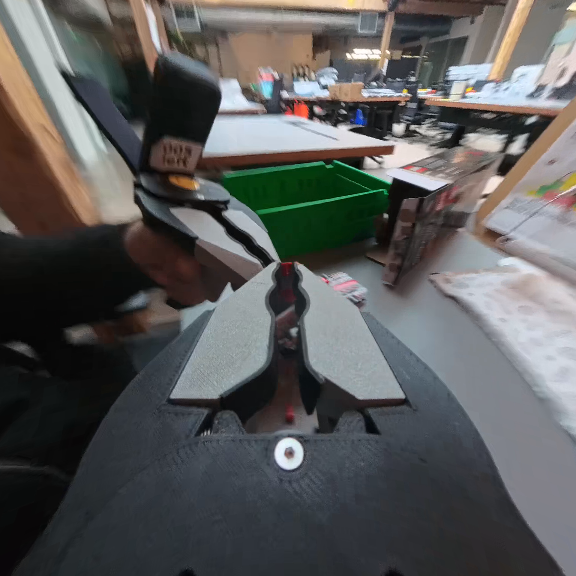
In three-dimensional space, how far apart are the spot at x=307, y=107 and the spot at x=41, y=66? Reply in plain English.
The distance separating the spot at x=307, y=107 and the spot at x=41, y=66 is roughly 381 centimeters.

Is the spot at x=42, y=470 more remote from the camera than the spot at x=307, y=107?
No

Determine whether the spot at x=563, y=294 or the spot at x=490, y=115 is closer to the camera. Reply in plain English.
For the spot at x=563, y=294 versus the spot at x=490, y=115, closer to the camera is the spot at x=563, y=294.

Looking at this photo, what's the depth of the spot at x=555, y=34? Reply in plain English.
From the viewpoint of this photo, the spot at x=555, y=34 is 489 centimeters away.

